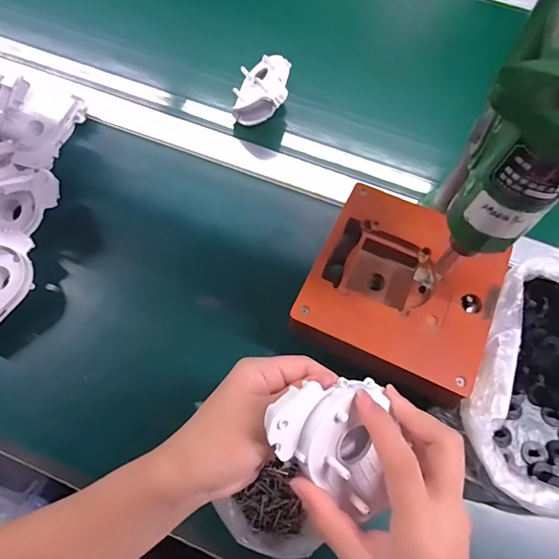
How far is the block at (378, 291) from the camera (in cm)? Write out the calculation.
Edge pixels: (312, 265), (483, 350)
Physical size ≈ 16.7 cm
Apparent size = √((483 − 312)² + (350 − 265)²) = 191 px
Focal length ≈ 430 px
Depth = focal length × physical size / apparent size = 430 × 16.7 / 191 = 37.6 cm
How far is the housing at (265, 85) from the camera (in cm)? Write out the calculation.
Edge pixels: (263, 55), (263, 122)
Physical size ≈ 7.8 cm
Apparent size = 122 − 55 = 67 px
Depth = focal length × physical size / apparent size = 430 × 7.8 / 67 = 50.1 cm
